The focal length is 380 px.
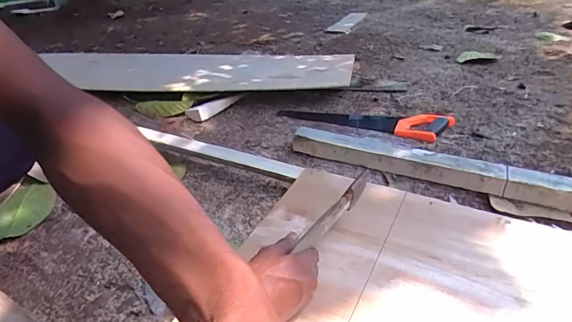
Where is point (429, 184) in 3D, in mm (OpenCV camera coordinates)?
(293, 47, 765)

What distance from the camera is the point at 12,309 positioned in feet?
1.601

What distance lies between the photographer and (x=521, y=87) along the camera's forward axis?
1172 mm

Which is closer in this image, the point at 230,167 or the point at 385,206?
the point at 385,206

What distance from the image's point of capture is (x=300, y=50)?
1605mm

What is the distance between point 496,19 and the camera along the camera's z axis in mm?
1996

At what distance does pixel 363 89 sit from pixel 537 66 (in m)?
0.691

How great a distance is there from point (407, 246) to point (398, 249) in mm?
15

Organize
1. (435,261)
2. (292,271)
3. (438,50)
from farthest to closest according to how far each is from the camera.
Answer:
(438,50)
(435,261)
(292,271)

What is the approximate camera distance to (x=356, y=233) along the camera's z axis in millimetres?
567

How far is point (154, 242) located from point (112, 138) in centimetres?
8.9

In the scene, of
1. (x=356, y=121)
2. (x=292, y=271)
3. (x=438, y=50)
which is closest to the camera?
(x=292, y=271)

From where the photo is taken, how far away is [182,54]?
5.202ft

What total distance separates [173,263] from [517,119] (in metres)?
1.027

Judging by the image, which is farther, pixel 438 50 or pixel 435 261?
pixel 438 50

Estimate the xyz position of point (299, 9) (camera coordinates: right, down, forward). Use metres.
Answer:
(0.093, -1.048, 2.586)

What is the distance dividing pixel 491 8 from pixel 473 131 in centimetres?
161.2

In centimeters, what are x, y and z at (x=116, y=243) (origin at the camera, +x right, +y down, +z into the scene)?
(-12.5, 6.1, 27.8)

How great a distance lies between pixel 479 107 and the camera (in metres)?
1.066

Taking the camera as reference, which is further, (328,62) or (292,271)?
(328,62)

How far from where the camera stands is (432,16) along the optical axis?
2.054 meters

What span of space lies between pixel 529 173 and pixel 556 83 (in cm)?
70.0

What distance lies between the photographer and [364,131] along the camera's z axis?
0.967 m
